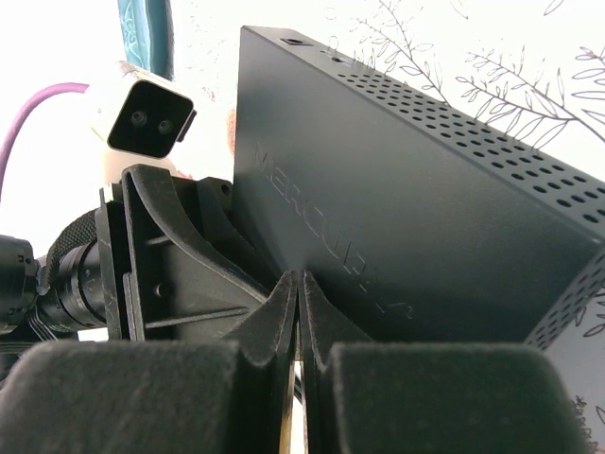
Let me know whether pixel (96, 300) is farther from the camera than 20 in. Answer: No.
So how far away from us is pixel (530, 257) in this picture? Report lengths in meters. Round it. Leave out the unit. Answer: 0.07
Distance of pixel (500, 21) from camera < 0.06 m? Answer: No.
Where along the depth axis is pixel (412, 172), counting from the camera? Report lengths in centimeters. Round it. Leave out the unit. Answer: 10
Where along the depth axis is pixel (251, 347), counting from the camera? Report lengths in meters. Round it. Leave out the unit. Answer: 0.08
